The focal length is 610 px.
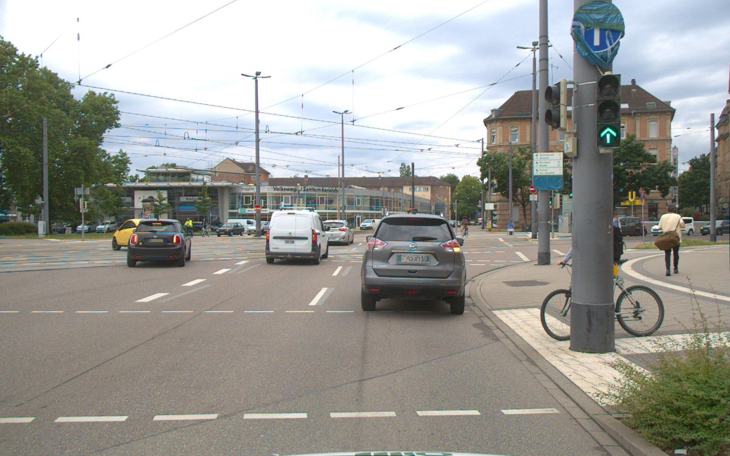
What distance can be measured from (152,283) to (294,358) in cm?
915

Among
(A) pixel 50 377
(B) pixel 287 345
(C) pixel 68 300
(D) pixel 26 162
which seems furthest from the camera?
(D) pixel 26 162

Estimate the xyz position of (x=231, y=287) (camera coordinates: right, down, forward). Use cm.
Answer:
(-327, 141, 1440)

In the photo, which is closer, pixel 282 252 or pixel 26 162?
pixel 282 252

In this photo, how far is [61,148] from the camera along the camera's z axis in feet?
215

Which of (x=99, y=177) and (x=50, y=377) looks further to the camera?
(x=99, y=177)

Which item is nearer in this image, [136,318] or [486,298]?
[136,318]

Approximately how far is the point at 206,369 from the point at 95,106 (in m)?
78.6

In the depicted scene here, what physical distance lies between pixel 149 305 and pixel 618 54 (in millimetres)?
8720

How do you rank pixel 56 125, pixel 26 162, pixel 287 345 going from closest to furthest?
pixel 287 345 → pixel 26 162 → pixel 56 125

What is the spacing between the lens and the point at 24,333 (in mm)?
8310

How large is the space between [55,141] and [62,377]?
221ft

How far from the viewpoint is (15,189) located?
206 feet

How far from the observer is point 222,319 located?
979 cm

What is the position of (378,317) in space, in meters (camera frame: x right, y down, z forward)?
(0.13, 1.47, 10.16)

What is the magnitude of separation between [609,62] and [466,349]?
3.71 metres

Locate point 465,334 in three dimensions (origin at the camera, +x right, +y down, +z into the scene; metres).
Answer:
(1.34, 1.50, 8.73)

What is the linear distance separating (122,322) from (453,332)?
5.01 meters

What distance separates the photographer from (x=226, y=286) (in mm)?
14587

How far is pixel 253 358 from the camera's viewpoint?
697 cm

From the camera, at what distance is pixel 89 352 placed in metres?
7.14

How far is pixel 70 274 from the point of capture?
55.4 ft

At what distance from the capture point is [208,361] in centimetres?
676
